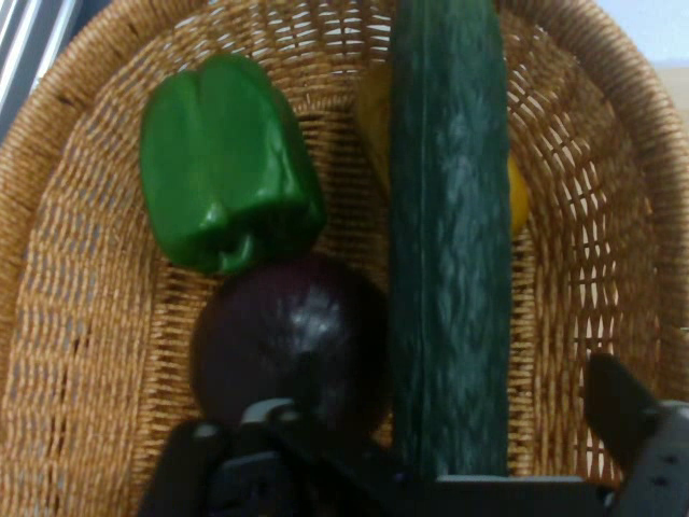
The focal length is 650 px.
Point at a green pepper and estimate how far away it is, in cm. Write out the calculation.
Location: (233, 194)
Edges: (143, 188), (303, 141)
Span in the image = sqrt((303 - 143)^2 + (188 - 141)^2) = 167 px
True span ≈ 6.7 cm
Depth = focal length * true span / span in the image = 650 * 6.7 / 167 = 26.1 cm
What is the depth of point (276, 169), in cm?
24.5
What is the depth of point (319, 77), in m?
0.308
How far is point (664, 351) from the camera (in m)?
0.215
